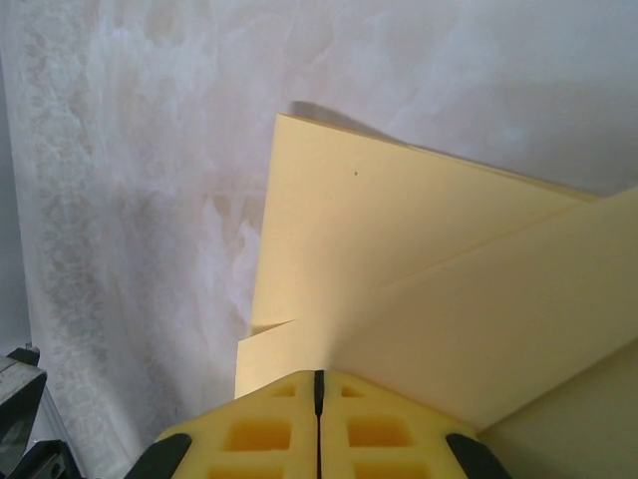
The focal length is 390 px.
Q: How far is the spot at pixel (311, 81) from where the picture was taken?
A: 0.090 meters or so.
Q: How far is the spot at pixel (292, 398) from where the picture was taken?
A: 0.076 meters or so.
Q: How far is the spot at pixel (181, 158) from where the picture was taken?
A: 0.141 meters or so.
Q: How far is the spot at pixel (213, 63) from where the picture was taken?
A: 0.119 meters or so.
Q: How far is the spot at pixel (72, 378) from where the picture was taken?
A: 0.336 meters or so.
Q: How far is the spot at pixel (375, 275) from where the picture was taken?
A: 0.080 meters or so.
